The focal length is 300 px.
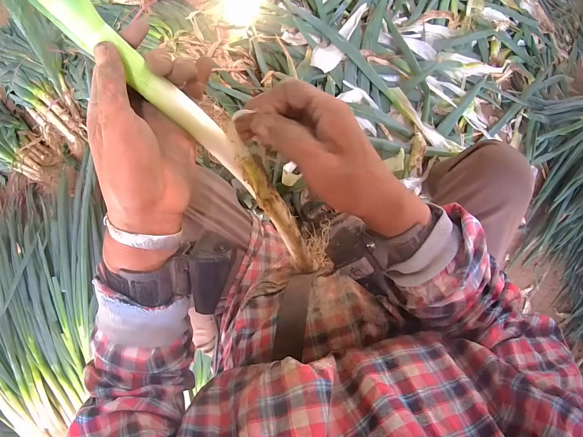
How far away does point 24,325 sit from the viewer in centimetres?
53.7

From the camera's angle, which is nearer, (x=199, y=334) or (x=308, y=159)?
(x=308, y=159)

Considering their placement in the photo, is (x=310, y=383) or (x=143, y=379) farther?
(x=143, y=379)

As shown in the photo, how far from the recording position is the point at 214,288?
20.7cm

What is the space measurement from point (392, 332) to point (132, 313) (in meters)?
0.24

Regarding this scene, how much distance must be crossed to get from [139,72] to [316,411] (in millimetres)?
252

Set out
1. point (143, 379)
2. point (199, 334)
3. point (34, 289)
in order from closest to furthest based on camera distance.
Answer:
point (143, 379) → point (199, 334) → point (34, 289)

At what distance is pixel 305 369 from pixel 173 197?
0.492 ft

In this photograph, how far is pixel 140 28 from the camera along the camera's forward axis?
15.1cm

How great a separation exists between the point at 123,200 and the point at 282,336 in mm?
213

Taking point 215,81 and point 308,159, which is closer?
point 308,159

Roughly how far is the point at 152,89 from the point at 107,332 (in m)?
0.19

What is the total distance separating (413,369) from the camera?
0.19 m

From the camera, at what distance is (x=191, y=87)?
0.20 m

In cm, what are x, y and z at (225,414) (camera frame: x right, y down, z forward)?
(-4.9, 15.8, 19.4)

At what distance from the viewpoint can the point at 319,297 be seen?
0.33 m

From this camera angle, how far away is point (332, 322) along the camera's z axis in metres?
0.29

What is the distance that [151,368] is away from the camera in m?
0.20

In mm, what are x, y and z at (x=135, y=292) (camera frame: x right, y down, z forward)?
(-109, 51, 181)

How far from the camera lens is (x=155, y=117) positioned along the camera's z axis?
0.630 feet

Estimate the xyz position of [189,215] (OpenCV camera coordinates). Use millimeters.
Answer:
(-133, -5, 370)

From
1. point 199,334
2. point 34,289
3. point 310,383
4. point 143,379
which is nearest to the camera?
point 310,383

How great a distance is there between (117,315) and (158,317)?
0.03m
